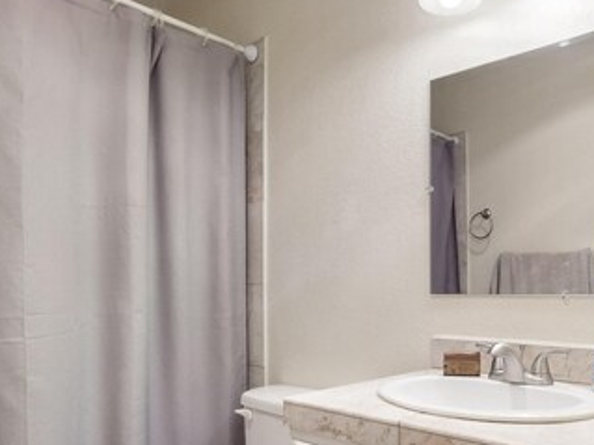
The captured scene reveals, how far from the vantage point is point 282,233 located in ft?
6.41

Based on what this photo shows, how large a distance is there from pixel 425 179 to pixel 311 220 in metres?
0.48

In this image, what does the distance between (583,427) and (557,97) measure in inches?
32.9

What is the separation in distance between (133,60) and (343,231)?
0.84 meters

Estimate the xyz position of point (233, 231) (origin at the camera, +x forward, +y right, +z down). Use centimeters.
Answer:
(200, -22, 4)

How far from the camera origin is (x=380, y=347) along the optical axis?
1.57m

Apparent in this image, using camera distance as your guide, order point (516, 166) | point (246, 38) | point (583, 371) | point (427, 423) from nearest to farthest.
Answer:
point (427, 423)
point (583, 371)
point (516, 166)
point (246, 38)

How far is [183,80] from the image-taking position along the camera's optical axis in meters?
1.94

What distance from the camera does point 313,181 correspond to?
6.09 feet

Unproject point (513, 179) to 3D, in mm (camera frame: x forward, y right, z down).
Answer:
(1342, 574, -112)

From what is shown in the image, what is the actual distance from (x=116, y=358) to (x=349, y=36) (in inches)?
49.0

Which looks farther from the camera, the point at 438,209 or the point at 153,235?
the point at 153,235

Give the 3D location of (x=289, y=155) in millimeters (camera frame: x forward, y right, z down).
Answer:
(1964, -12, -231)

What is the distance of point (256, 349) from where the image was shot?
77.9 inches

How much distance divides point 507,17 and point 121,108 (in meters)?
1.17

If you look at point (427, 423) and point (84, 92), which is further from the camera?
point (84, 92)

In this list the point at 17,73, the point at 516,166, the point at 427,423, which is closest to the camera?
the point at 427,423

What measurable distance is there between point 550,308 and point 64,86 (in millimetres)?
1474

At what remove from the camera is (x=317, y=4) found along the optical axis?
6.26 feet

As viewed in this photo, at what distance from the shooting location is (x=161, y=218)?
1.86 metres

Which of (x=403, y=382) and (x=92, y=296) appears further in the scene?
(x=92, y=296)

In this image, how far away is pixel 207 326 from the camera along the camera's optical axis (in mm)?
1880

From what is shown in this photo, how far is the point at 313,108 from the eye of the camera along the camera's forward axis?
74.0 inches
